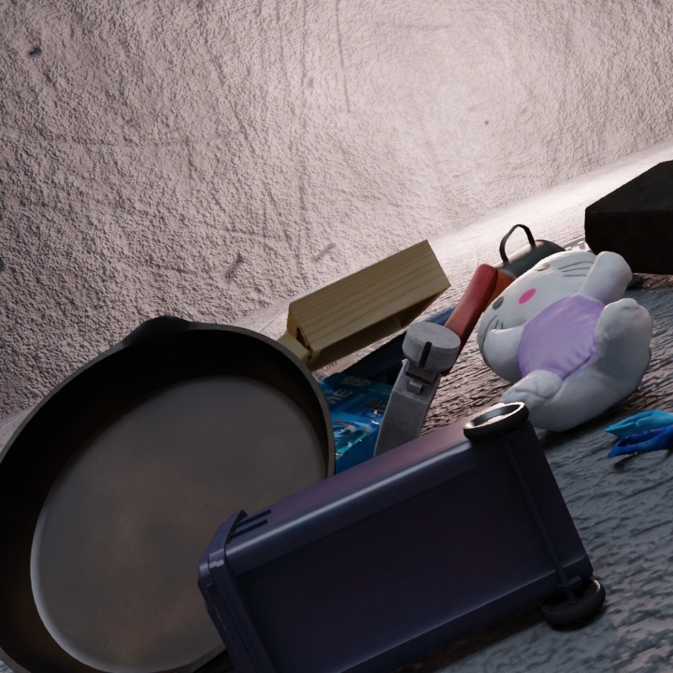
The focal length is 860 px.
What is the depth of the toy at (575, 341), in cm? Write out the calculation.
Opposite edges: (492, 371), (644, 306)
True size ~ 12.6 cm
Apparent size = sqrt((644 - 492)**2 + (371 - 306)**2) = 165 px
Depth = focal length * true size / apparent size = 860 * 12.6 / 165 = 65.7 cm
